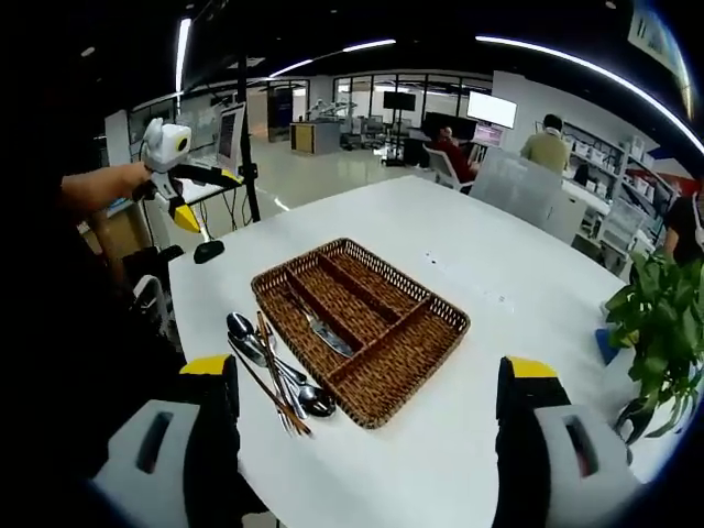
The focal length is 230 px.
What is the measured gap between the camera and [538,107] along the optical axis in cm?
309.2

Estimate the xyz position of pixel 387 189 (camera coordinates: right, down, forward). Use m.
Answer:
(0.096, -0.293, 0.987)

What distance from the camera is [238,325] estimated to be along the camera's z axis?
1.201 feet

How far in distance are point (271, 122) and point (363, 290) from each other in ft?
22.811

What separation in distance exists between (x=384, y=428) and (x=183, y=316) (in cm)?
45.9

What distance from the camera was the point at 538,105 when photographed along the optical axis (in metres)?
3.066

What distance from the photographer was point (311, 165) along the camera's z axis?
13.581 feet

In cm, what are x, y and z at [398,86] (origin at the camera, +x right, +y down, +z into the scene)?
(90.0, -467.5, 509.4)

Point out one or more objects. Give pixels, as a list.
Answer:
- plant (660, 330)

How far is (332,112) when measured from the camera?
498.1 cm

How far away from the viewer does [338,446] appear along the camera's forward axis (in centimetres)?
23.8

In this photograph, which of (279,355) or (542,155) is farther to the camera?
(542,155)

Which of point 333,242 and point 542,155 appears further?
point 542,155

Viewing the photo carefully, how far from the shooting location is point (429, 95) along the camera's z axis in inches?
192.63

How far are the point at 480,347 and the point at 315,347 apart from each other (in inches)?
11.83

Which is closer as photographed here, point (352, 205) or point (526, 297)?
point (526, 297)

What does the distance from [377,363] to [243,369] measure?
22.7 cm

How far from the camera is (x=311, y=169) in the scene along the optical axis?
12.681ft
